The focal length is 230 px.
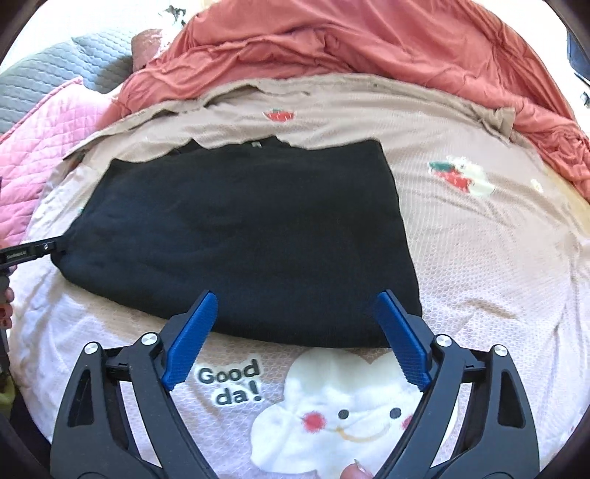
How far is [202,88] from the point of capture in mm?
439

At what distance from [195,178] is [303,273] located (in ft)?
0.556

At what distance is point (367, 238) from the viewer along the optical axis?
16.9cm

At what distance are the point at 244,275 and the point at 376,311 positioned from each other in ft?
0.313

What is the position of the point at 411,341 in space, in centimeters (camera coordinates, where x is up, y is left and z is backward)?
(-4.1, -4.4, -7.1)

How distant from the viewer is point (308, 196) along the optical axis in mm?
201

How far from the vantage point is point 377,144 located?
0.790ft

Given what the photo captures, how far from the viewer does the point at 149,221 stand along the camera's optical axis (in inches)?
7.79

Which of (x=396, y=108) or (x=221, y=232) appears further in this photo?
(x=396, y=108)

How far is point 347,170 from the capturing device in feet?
0.724

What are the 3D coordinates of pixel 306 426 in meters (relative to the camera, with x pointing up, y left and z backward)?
(-0.118, -0.008, -0.102)

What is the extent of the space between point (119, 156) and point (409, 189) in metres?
0.524

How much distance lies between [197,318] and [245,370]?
0.224 feet

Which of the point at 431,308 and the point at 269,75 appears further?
the point at 269,75

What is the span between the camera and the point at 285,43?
0.398 m

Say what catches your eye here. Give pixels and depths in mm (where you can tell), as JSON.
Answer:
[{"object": "black garment", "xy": [240, 228], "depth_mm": 189}, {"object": "beige printed bed cover", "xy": [479, 258], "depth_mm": 162}, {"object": "pink quilted blanket", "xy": [37, 147]}, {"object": "rumpled orange-red duvet", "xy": [350, 44], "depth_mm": 383}, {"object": "grey quilt", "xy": [74, 63]}]

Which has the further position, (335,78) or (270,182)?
(335,78)

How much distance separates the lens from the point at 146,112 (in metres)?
0.421
